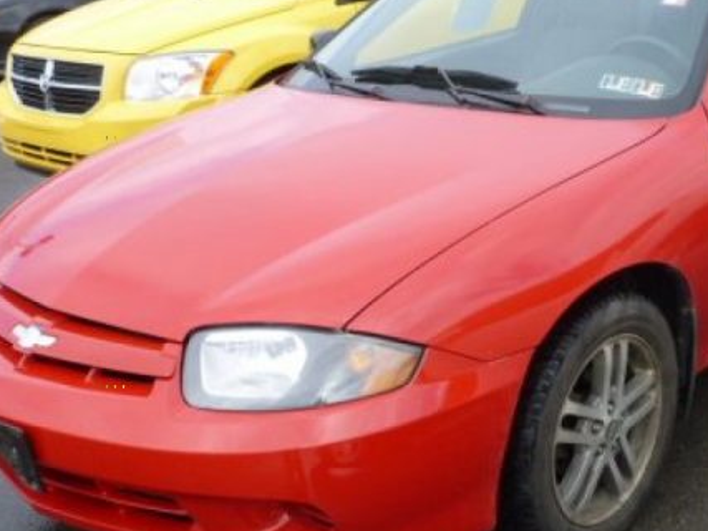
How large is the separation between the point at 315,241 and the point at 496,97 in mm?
984

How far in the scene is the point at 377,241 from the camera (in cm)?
272

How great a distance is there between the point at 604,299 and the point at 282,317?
2.77 feet

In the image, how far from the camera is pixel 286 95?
3.95 metres

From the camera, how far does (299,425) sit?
96.5 inches

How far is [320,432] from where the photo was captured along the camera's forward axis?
8.01ft

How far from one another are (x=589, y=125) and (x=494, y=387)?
0.98m

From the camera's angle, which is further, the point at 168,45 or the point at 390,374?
the point at 168,45

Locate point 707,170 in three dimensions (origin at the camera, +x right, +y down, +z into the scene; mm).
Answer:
(964, -261, 3190)

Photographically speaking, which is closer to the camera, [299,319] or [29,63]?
[299,319]

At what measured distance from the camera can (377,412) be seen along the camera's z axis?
8.07ft

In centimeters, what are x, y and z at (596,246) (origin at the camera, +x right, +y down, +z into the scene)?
(58, -5, 283)

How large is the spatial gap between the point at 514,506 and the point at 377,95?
4.90 ft

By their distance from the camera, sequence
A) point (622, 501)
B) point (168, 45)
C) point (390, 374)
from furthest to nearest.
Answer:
1. point (168, 45)
2. point (622, 501)
3. point (390, 374)

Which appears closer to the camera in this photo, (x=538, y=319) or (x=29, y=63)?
(x=538, y=319)

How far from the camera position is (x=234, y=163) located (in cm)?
333

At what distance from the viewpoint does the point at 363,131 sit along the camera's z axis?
3.41 m

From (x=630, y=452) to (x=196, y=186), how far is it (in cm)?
135

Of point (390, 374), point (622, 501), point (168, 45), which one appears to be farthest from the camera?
point (168, 45)

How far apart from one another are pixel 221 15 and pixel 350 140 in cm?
332

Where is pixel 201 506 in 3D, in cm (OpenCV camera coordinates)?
(-32, 52, 254)

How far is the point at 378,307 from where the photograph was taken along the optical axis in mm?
2540

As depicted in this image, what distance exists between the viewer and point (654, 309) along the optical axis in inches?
120
